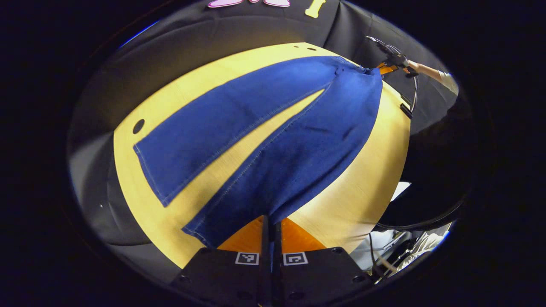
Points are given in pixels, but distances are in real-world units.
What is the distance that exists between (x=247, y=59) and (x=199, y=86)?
19.6cm

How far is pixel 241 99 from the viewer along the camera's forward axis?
26.0 centimetres

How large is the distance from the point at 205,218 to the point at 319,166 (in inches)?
8.21

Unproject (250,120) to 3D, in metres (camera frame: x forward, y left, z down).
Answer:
(0.242, 0.041, -0.076)

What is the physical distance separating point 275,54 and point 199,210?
22.61 inches

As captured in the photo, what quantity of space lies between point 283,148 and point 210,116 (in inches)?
6.41

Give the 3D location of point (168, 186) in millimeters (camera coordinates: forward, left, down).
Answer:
(190, 189, 60)

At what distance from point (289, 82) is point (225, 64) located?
0.755 ft

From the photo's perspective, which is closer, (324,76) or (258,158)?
(258,158)

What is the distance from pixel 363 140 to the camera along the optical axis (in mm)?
236

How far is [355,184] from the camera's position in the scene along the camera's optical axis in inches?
8.09

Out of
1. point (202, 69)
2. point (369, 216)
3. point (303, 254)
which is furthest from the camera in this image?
point (202, 69)

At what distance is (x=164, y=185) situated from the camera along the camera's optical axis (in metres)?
0.189

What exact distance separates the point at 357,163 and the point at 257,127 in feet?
0.658

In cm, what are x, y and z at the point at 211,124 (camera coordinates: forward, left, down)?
(23.6, 11.6, -7.0)

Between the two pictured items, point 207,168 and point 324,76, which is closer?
point 207,168

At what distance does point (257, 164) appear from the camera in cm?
21.6

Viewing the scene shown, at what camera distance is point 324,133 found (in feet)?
0.777

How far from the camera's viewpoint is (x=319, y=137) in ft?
0.767

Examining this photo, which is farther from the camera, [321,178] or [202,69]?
[202,69]

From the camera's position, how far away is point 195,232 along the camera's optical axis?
166mm

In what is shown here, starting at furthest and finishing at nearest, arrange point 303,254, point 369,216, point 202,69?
point 202,69 → point 369,216 → point 303,254

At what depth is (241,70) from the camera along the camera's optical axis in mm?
315
